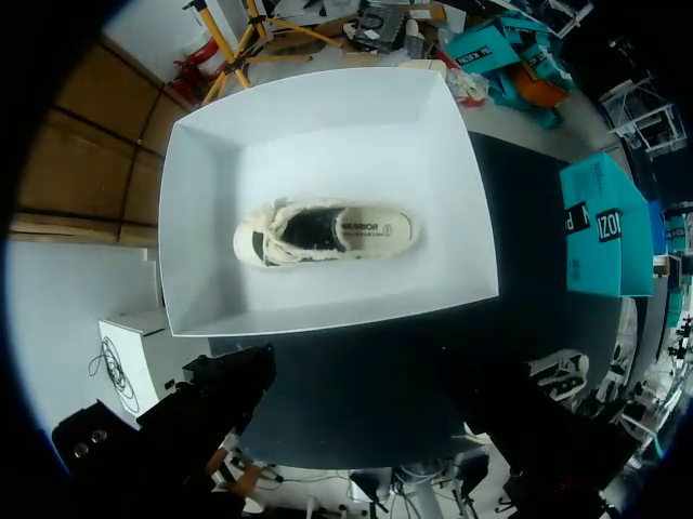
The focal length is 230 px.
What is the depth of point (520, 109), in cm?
103.2
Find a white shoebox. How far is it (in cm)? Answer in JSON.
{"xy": [354, 134], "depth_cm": 34.0}
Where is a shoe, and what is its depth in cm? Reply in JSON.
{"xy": [289, 233], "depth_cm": 27.6}
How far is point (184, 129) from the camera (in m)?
0.219
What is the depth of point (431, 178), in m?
0.335
